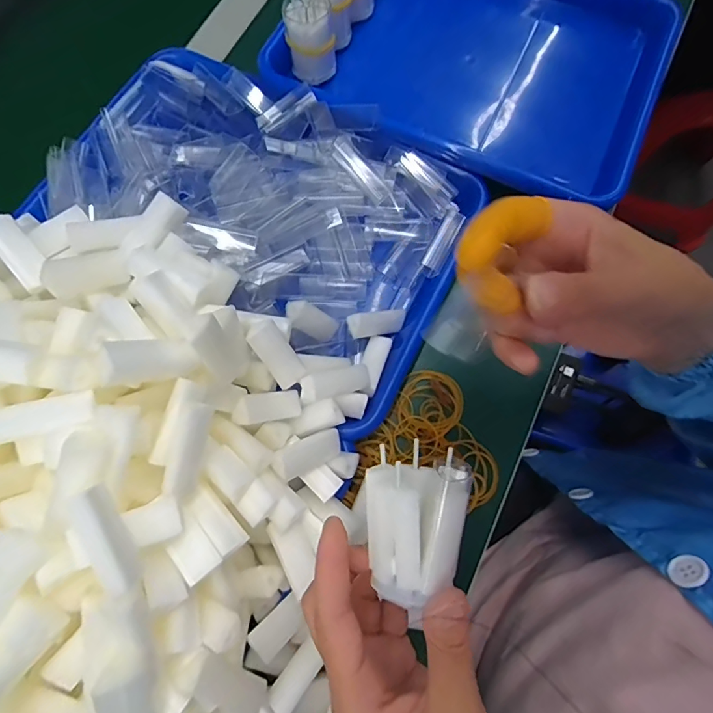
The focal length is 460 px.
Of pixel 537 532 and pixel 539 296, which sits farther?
pixel 537 532

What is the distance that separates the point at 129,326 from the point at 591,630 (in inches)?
12.76

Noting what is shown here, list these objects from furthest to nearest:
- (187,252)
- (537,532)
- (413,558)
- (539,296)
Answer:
(537,532)
(187,252)
(413,558)
(539,296)

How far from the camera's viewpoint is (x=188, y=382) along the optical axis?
9.80 inches

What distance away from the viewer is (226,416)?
0.283 meters

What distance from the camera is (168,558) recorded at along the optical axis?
22.5cm

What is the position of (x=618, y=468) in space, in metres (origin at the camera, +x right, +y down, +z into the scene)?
(0.261, 0.111, 0.455)

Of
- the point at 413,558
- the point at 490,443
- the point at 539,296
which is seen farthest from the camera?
the point at 490,443

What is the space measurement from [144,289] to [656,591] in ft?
1.099

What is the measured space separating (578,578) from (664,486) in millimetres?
115

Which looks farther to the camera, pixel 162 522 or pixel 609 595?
pixel 609 595

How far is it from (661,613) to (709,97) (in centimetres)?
103.0

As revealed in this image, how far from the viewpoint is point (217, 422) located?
0.275 metres

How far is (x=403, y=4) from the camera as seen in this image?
0.508 meters

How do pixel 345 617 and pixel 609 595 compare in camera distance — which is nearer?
pixel 345 617

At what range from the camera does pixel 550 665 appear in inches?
11.33

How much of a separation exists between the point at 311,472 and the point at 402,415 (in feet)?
0.292

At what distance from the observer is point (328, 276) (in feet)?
1.178

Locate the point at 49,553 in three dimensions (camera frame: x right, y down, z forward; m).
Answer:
(-0.135, 0.086, 0.208)

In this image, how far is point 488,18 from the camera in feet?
1.616

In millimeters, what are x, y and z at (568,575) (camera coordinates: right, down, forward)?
(155, 160, 340)

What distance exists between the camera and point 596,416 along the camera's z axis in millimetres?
576

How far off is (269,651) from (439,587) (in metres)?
0.129
